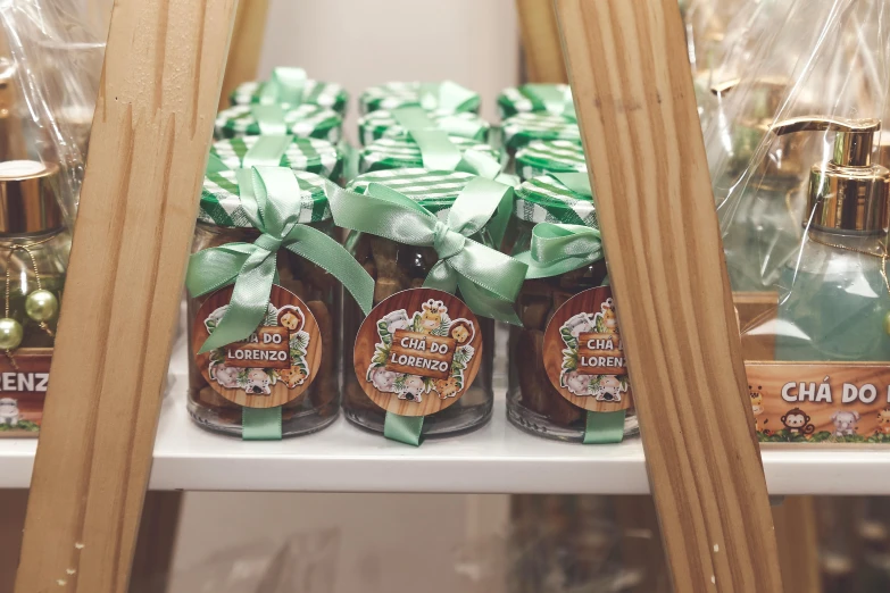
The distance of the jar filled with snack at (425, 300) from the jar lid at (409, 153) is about 5.1 inches.
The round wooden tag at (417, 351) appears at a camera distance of 22.0 inches.
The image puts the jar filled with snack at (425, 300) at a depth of 21.9 inches.
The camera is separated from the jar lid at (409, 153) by 26.1 inches.
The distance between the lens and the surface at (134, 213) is 19.6 inches.
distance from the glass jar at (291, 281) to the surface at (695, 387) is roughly 6.6 inches
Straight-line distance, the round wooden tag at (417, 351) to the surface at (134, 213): 4.9 inches.
